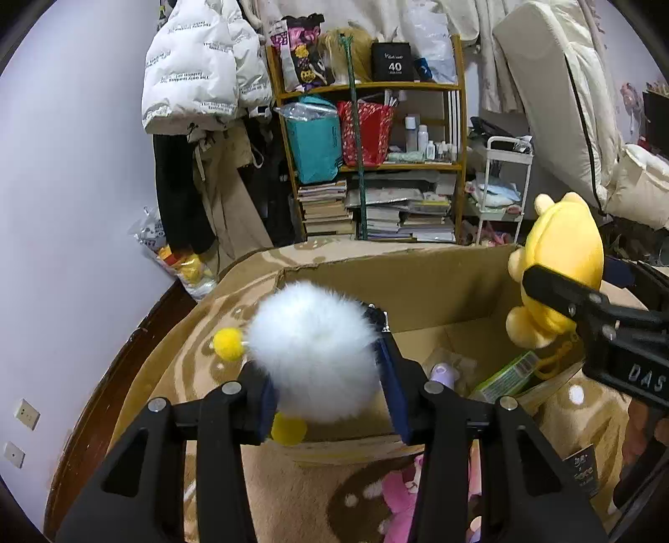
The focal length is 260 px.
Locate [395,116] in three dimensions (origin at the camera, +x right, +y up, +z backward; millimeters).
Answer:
(264, 635, -889)

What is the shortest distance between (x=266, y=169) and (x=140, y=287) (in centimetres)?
74.2

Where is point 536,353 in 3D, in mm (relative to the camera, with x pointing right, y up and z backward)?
(200, -78, -182)

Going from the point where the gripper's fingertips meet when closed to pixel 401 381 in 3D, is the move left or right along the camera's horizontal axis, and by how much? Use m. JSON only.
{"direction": "right", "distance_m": 0.025}

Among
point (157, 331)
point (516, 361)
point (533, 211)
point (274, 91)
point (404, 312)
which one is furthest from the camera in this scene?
point (533, 211)

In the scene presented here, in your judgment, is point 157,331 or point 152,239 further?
point 157,331

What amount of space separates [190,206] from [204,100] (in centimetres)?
41.1

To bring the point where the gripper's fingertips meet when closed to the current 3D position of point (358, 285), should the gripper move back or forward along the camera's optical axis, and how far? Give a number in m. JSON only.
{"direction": "forward", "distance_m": 0.104}

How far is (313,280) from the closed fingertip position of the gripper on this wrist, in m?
0.102

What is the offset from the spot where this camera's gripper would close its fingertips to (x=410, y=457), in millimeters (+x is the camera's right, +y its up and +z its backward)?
(69, -126, -43)

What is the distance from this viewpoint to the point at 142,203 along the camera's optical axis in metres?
0.835

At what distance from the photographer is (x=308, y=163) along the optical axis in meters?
0.886

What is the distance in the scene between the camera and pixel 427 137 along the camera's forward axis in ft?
2.960

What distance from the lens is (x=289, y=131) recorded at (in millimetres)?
826

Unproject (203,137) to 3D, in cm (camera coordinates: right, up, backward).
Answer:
(-44.0, 46.7, -72.4)

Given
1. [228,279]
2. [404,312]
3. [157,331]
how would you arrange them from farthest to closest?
[157,331] → [228,279] → [404,312]

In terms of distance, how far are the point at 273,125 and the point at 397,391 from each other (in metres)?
1.153

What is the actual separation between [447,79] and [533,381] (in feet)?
3.201

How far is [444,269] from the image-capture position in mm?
229

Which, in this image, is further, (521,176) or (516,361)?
(521,176)

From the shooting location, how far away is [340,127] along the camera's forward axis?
83.8cm

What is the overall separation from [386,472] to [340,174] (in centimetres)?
97.5

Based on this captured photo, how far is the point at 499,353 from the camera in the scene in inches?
9.23

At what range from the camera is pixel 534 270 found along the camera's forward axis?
105mm

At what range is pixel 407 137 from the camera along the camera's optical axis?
909 mm

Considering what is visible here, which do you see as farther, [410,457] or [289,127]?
[289,127]

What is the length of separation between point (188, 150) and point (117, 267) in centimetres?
52.9
